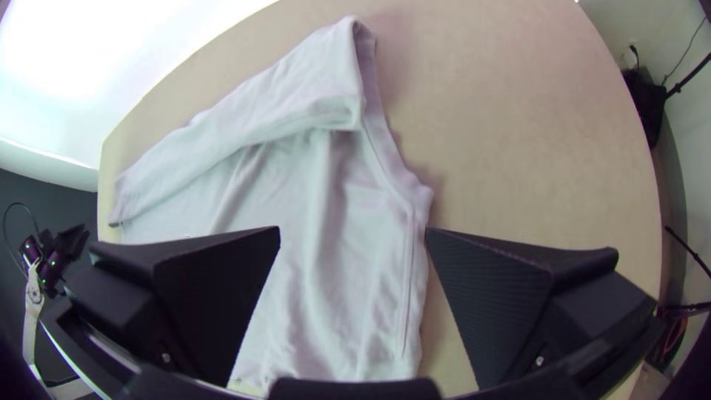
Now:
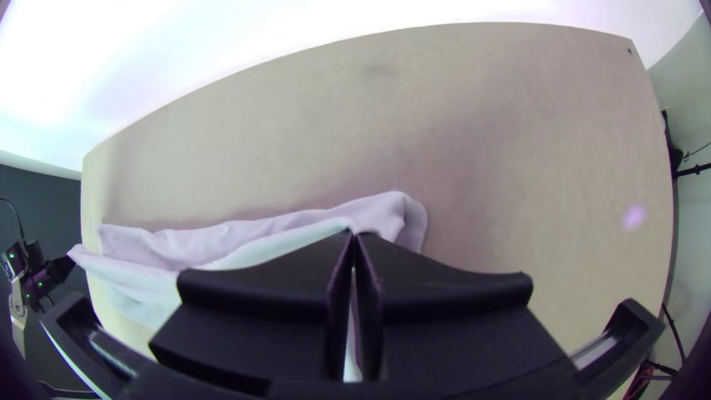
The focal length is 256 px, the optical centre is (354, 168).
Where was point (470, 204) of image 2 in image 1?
[403, 27]
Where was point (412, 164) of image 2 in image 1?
[364, 19]
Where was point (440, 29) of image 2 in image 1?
out of view
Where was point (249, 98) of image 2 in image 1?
[263, 22]
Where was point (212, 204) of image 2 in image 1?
[234, 86]
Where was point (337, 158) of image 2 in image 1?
[320, 29]
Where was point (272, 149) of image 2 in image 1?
[279, 39]
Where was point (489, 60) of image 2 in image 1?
out of view
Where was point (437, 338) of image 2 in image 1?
on the gripper
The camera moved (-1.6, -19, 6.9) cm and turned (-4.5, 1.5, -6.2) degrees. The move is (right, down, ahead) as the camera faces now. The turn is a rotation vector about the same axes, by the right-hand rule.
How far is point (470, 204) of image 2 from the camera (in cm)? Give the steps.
Same point in image 1: (403, 27)
Lens distortion: too large to triangulate
Depth by eye ~ 16.2 cm
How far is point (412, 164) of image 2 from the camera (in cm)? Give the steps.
Same point in image 1: (364, 19)
Lens distortion: too large to triangulate
Depth by eye ~ 17.8 cm
